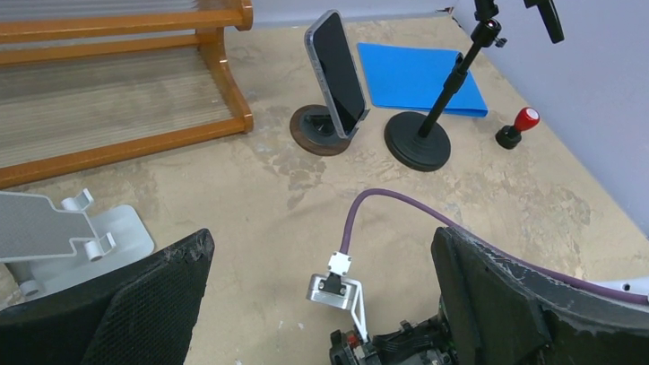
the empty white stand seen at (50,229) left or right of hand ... left
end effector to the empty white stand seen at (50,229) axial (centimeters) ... 9
